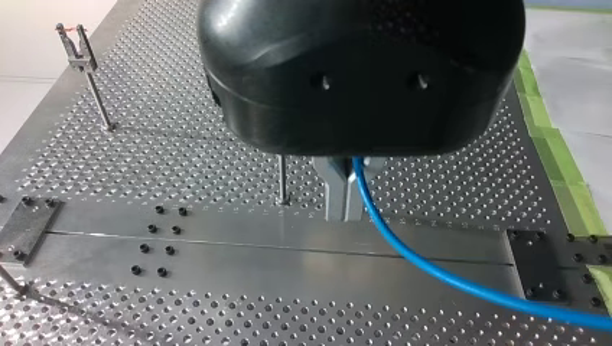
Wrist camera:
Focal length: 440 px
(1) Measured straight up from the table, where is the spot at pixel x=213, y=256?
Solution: It's 0.0 cm up.
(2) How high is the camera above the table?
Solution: It's 45.6 cm up.
